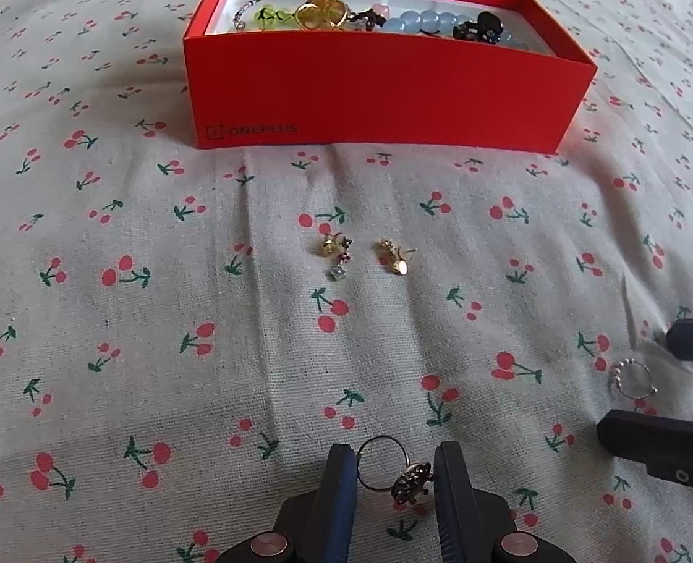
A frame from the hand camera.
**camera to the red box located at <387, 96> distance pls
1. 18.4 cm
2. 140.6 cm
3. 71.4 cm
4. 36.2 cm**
1

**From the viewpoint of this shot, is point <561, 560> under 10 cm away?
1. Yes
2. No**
1

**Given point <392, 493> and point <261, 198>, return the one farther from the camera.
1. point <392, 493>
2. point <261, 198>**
2

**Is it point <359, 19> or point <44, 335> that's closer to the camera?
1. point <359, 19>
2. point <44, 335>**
2

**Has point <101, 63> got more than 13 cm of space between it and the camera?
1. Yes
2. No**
1

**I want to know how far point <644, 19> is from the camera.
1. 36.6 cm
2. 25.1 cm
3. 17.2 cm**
1

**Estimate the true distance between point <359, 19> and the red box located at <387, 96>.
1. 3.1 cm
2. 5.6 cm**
2

